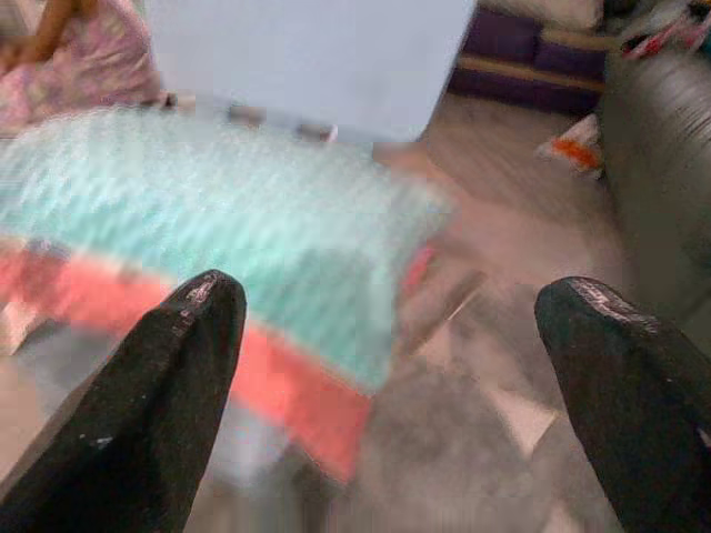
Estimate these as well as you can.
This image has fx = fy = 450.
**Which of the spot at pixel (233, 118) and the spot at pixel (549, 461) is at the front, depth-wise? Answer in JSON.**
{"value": "spot at pixel (233, 118)"}

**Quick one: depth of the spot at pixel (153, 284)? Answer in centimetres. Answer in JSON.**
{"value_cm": 36.8}

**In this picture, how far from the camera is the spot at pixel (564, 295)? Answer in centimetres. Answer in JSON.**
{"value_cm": 9.2}

